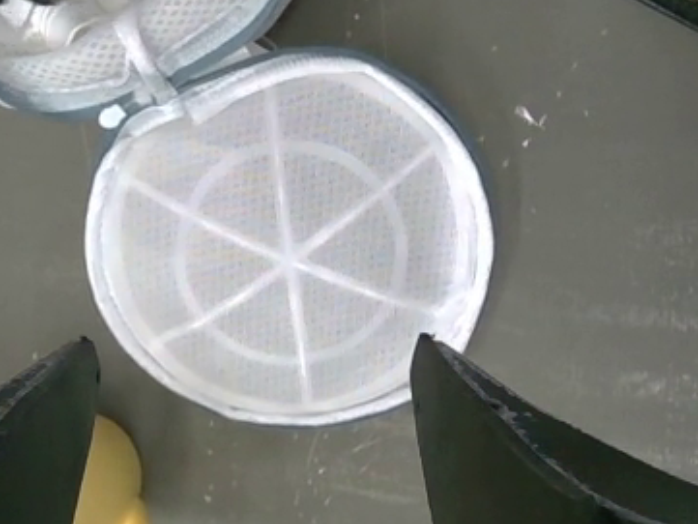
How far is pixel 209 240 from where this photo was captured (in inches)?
11.52

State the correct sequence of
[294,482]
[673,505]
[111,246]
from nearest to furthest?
[673,505]
[111,246]
[294,482]

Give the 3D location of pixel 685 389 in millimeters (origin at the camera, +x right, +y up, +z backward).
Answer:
(131, -50, -311)

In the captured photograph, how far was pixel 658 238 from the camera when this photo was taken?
31.1cm

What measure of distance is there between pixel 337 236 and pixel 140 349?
93mm

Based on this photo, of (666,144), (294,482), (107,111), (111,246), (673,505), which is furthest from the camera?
(294,482)

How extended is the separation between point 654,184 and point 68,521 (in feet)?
0.857

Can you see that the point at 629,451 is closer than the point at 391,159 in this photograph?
No

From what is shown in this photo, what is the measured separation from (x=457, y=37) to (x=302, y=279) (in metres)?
0.122

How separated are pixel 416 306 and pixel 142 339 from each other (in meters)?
0.112

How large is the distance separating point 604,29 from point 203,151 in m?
0.167

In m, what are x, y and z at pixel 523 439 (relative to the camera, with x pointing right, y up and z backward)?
(0.021, -0.022, -0.097)

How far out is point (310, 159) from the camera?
0.928 ft

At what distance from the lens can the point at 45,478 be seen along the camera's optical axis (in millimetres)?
109

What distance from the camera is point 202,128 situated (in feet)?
0.897

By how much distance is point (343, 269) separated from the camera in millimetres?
300

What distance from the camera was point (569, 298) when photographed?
1.043 ft

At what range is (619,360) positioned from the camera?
12.40 inches

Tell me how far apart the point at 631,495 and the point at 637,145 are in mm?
256

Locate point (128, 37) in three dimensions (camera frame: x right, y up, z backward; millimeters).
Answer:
(-76, 77, -252)

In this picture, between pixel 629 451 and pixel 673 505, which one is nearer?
pixel 673 505

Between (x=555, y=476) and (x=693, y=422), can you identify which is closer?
(x=555, y=476)

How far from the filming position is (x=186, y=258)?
294 mm
